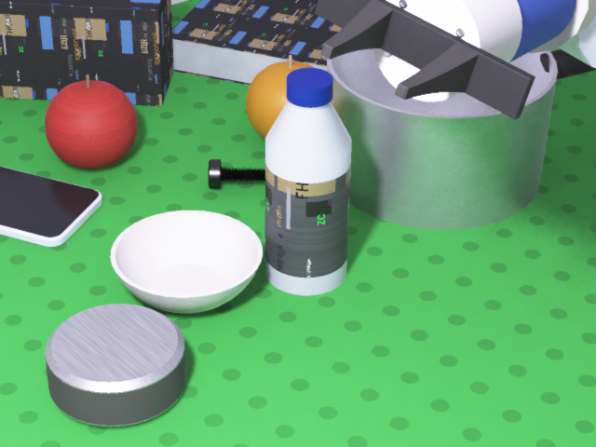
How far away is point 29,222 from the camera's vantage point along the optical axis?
3.371 ft

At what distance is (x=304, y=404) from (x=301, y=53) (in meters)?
0.410

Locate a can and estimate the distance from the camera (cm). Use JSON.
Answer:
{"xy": [115, 365], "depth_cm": 85.3}

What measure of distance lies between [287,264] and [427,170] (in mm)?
129

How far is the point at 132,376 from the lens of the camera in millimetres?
845

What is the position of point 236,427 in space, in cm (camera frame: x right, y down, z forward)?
(-3.7, 12.3, 86.1)

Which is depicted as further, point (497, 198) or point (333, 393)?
point (497, 198)

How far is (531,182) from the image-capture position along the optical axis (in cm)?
106.0

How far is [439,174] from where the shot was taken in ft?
3.326

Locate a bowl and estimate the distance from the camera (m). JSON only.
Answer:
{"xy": [186, 260], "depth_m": 0.995}

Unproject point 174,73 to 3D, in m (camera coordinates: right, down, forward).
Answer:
(-0.107, -0.130, 1.237)

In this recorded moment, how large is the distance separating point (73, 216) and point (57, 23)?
19.8cm

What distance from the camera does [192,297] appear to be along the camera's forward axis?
915 millimetres

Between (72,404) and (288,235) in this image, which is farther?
(288,235)

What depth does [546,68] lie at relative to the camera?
1.072m

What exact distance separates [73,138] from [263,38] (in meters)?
0.231

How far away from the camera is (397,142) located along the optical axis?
1.008 metres

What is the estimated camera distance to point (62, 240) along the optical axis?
1.017 m

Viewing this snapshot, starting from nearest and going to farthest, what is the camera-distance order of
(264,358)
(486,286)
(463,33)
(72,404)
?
(463,33), (72,404), (264,358), (486,286)
